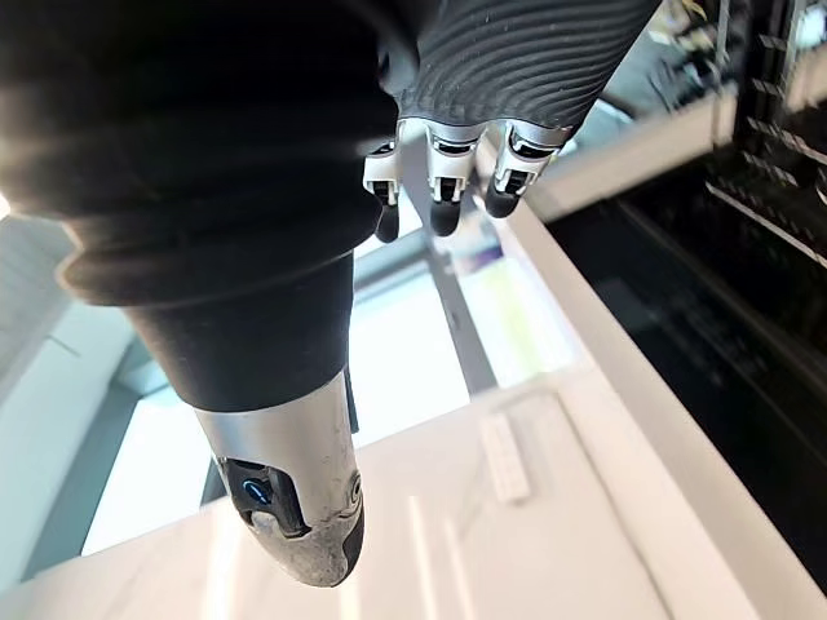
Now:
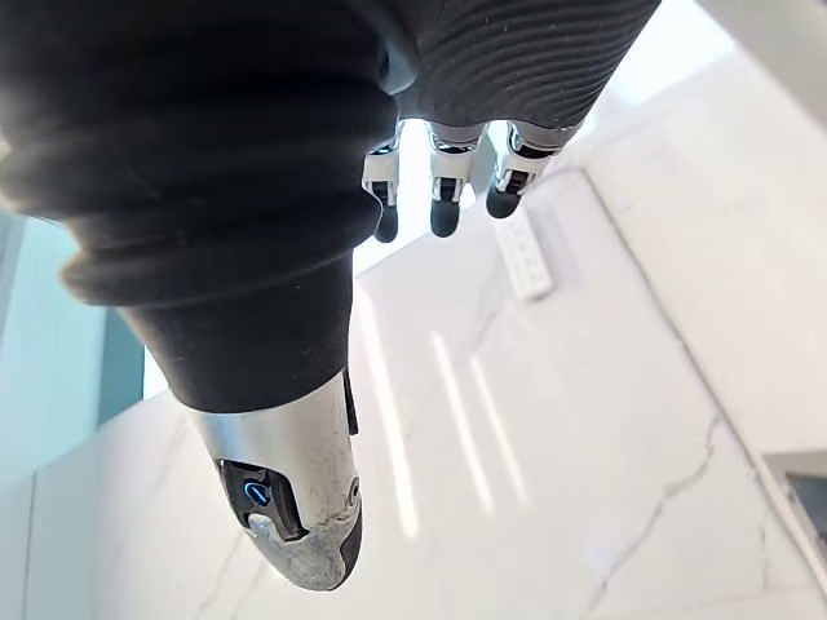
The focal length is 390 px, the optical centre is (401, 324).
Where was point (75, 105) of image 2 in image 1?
on the gripper
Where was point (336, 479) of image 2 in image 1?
on the gripper
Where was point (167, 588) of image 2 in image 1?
out of view
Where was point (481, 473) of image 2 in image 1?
out of view
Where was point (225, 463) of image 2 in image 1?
on the gripper
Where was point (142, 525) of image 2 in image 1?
out of view
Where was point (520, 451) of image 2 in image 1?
out of view
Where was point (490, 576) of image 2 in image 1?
out of view
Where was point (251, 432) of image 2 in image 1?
on the gripper
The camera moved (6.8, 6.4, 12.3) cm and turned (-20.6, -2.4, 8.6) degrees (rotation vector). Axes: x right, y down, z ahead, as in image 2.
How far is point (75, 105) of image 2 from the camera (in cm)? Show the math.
In image 1: it moves with the camera, so can't triangulate
Estimated depth ≈ 3.5 cm
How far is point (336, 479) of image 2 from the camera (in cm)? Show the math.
In image 1: it moves with the camera, so can't triangulate
Estimated depth ≈ 8.4 cm
